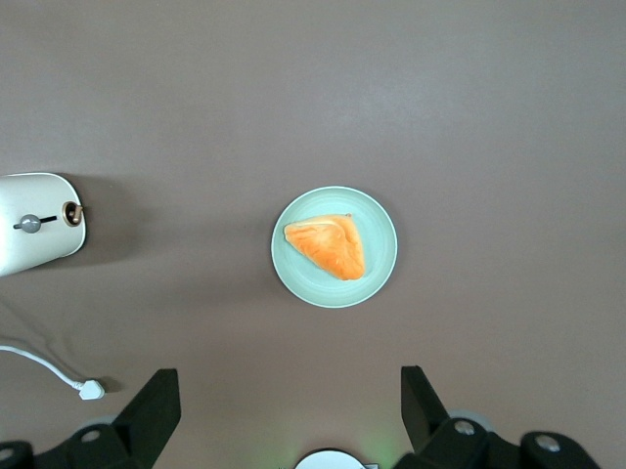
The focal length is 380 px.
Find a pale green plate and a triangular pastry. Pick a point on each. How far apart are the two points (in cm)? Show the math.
Pale green plate: pixel (381, 269), depth ≈ 61.9 cm
Triangular pastry: pixel (328, 245), depth ≈ 58.1 cm
Gap across the image ≈ 9.8 cm
Depth gap = 61.9 - 58.1 = 3.8 cm
Total distance = √(gap across the image² + depth gap²) = √(9.8² + 3.8²) = 10.5 cm
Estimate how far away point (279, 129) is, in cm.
58.8
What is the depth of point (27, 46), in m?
0.569
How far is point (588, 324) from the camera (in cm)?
64.7
